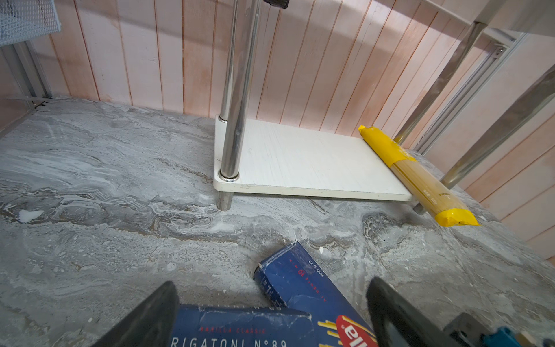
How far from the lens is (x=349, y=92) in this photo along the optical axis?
60.6 cm

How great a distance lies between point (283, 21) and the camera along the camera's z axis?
45.9 cm

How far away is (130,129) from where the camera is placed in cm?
39.7

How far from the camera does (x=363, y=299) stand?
10.68 inches

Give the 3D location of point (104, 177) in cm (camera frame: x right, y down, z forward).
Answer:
(-25.8, -0.3, 29.9)

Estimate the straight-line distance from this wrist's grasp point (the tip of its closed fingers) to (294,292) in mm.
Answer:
144

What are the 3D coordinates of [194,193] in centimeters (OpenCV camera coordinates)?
(-13.0, 2.2, 32.5)

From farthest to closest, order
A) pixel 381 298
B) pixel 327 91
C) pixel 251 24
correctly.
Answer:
1. pixel 327 91
2. pixel 251 24
3. pixel 381 298

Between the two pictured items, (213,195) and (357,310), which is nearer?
(357,310)

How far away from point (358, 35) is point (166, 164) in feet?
1.830

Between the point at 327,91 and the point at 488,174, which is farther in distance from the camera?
the point at 488,174

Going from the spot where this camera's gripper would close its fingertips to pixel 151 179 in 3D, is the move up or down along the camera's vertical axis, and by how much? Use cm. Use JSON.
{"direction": "up", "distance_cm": 5.1}

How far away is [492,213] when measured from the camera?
2.004ft

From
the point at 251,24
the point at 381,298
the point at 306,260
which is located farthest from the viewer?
the point at 306,260

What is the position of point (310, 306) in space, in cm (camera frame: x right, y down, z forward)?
(4.2, 12.8, 20.9)

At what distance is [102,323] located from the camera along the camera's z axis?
185 mm

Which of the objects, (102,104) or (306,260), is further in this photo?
(102,104)

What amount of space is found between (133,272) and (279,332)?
17.6 centimetres

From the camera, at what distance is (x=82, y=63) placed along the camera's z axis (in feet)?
1.379

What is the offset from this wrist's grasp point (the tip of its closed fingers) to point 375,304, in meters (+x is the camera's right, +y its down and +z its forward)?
(0.048, 0.002, -0.006)

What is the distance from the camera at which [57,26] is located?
0.307 metres

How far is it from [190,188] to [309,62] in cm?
44.0

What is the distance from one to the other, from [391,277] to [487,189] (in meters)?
0.605

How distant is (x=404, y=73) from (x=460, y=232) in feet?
1.489

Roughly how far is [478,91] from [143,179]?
0.999 m

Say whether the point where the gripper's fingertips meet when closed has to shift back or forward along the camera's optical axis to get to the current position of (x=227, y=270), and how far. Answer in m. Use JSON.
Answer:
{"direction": "forward", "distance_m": 0.156}

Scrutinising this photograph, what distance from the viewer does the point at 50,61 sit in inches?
16.01
